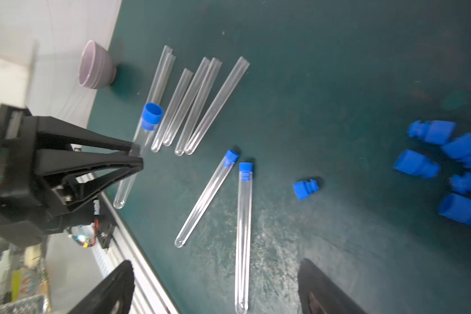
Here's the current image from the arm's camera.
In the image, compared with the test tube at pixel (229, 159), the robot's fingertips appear lower.
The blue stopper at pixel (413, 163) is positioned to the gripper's right.
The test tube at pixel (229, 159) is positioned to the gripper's right.
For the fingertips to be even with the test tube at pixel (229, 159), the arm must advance 0.16 m.
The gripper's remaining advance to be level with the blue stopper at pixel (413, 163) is 0.07 m.
